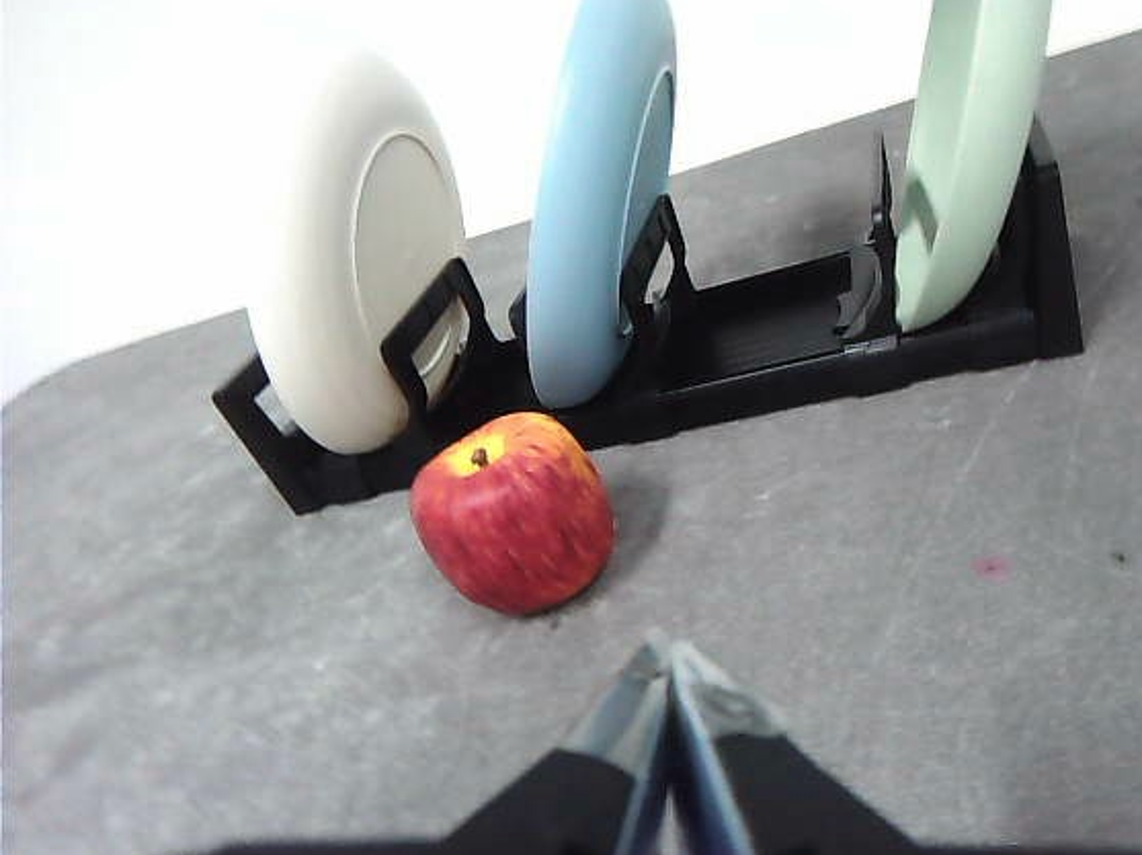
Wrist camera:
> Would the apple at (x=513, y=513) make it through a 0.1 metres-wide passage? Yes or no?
yes
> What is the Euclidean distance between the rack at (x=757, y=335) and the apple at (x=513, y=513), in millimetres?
197 millimetres
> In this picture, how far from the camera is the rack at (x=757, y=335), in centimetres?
47.0 centimetres
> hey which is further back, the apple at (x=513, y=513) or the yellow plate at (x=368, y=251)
the yellow plate
